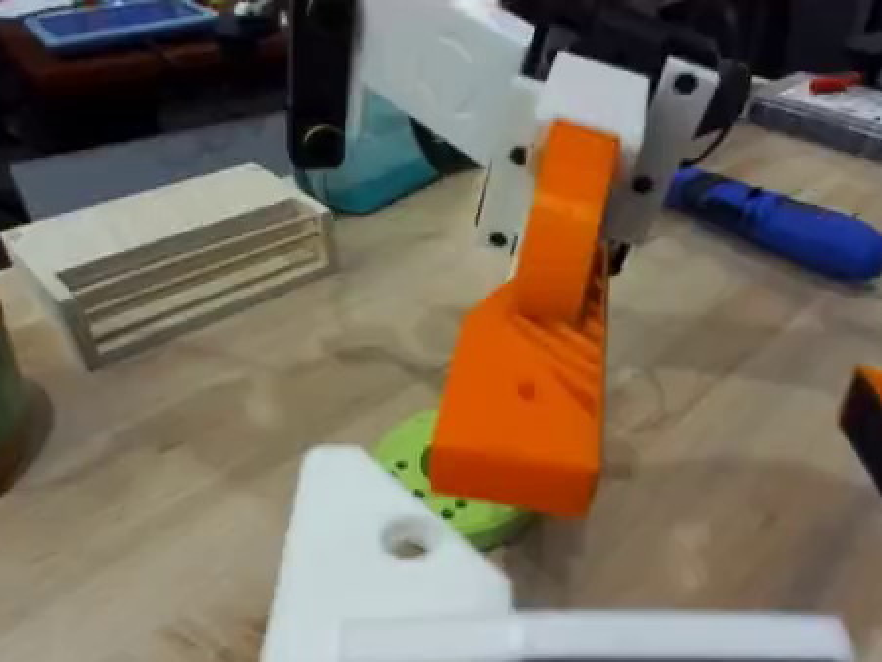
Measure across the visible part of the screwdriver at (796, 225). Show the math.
Actual size ~ 4.3 cm
Edges: (786, 256), (804, 204)
Apparent size = sqrt((804 - 786)**2 + (256 - 204)**2) = 55 px
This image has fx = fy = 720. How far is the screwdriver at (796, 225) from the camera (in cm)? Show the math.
Distance = focal length * actual size / apparent size = 720 * 4.3 / 55 = 56.3 cm
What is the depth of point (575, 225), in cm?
17.8
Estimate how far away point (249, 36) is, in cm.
135.7
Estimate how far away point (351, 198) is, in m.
0.611
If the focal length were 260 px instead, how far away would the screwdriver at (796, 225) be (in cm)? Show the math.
Distance = focal length * actual size / apparent size = 260 * 4.3 / 55 = 20.3 cm
